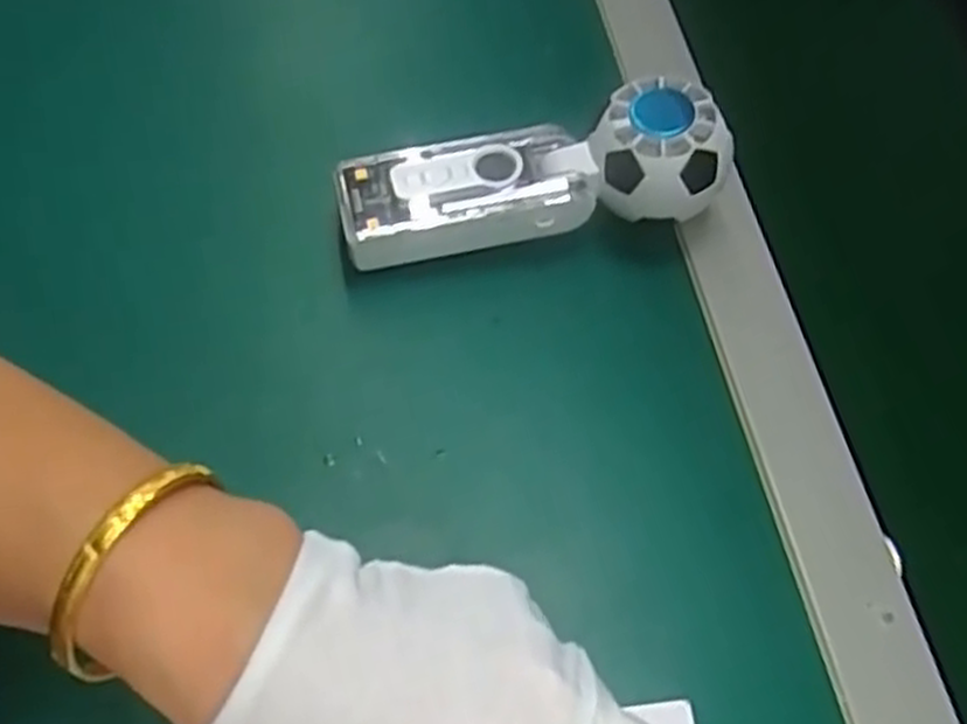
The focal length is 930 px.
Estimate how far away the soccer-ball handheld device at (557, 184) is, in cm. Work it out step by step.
Opposite edges: (337, 202), (733, 139)
Physical span ≈ 17.2 cm
Apparent span = √((733 − 337)² + (202 − 139)²) = 401 px
Distance = focal length × physical span ÷ apparent span = 930 × 17.2 ÷ 401 = 39.9 cm
